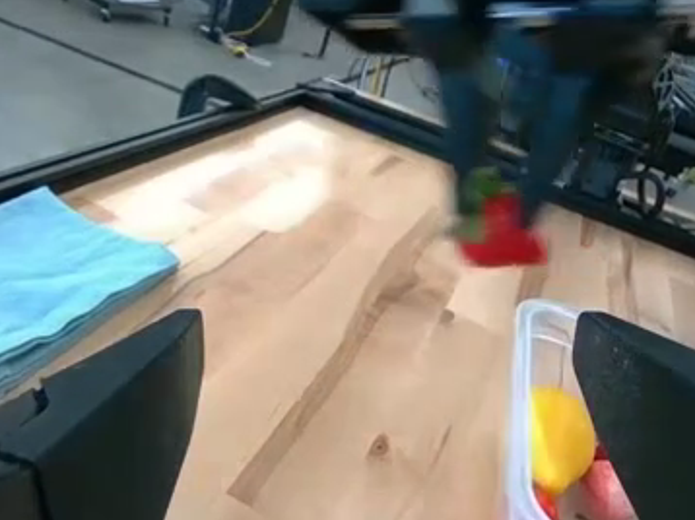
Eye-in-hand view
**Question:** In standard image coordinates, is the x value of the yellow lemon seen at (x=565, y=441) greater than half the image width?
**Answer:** yes

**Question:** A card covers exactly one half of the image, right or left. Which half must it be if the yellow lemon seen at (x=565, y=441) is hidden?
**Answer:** right

